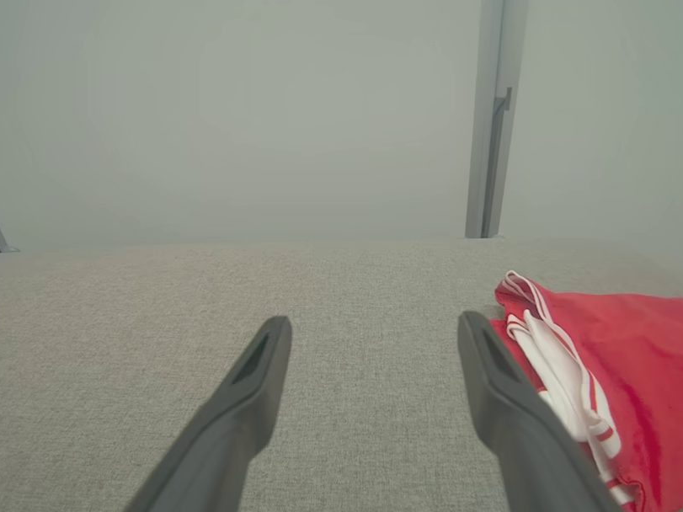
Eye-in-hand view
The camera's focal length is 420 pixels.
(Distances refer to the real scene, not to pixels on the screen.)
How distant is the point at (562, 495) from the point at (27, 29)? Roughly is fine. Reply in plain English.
~90 centimeters
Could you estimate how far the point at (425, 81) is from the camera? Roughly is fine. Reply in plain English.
It's about 67 centimeters away.
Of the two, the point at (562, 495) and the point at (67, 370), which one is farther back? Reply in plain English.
The more distant is the point at (67, 370).
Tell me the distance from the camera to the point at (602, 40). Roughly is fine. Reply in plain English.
Looks like 62 centimeters.
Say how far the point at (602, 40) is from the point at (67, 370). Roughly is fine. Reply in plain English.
80 centimeters
